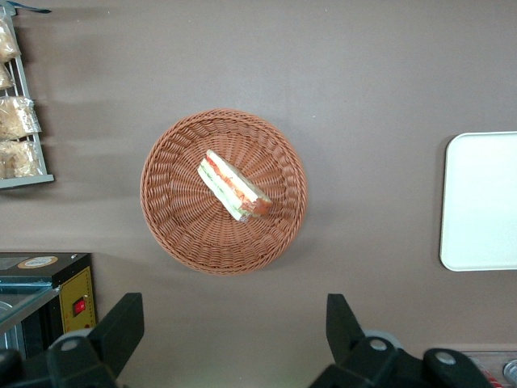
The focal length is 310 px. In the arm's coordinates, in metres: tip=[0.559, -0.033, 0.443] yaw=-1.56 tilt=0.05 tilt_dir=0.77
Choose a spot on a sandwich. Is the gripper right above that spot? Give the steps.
Sandwich: at (233, 186)
Going straight down, the gripper lands at: (258, 205)
Offset right in the picture ≈ -0.041 m
Offset up in the picture ≈ 0.027 m
Picture right, in the arm's axes = (cos(yaw), sin(yaw)) = (cos(-1.56), sin(-1.56)) = (0.011, -1.000)
Picture up, in the arm's axes = (-sin(yaw), cos(yaw)) = (1.000, 0.011)
Move = offset right * picture right + offset up * picture up = -0.041 * (0.011, -1.000) + 0.027 * (1.000, 0.011) = (0.027, 0.041) m
Goal = tip + move = (0.559, -0.033) + (0.027, 0.041) = (0.586, 0.008) m
Length of the move = sqrt(0.027^2 + 0.041^2) = 0.049 m
Lined up (within 0.02 m)? 0.049 >= 0.02, so no
